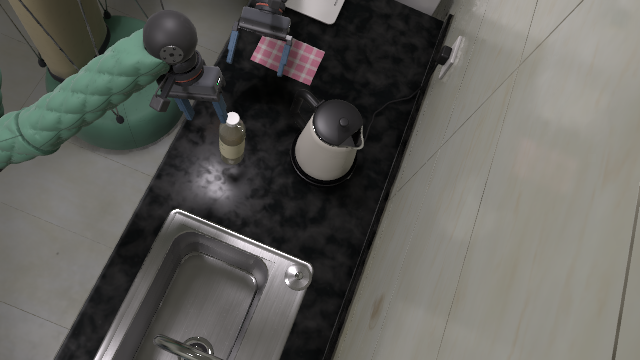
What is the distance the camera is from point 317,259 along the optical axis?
4.418 feet

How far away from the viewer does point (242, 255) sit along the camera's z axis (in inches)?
53.36

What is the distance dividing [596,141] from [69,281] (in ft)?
6.445

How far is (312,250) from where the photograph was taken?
4.436 ft

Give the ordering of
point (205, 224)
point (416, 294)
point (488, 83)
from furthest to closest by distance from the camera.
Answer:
1. point (205, 224)
2. point (488, 83)
3. point (416, 294)

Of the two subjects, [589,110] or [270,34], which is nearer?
[589,110]

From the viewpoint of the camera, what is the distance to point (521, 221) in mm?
538

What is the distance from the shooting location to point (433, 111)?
1.281m

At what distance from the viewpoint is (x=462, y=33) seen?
1336mm

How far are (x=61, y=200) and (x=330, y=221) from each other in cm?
124.0

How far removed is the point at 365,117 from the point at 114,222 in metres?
1.145

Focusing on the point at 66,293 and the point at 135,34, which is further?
the point at 66,293

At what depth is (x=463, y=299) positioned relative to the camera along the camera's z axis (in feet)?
1.977

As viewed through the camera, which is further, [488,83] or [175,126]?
[175,126]

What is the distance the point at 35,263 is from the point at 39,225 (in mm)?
145

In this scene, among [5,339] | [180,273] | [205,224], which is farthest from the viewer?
[5,339]

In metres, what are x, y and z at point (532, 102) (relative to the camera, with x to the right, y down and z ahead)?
(0.257, -0.094, 0.647)

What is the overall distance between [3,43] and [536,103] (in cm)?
231.3

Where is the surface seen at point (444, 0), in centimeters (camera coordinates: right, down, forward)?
(47.2, -68.1, 203.1)

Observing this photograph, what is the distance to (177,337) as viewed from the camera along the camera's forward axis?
139.4 centimetres

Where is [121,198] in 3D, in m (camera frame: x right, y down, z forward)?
(-0.784, 0.073, 2.115)

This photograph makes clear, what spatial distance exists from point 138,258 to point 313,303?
43.4cm

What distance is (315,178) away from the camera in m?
1.383
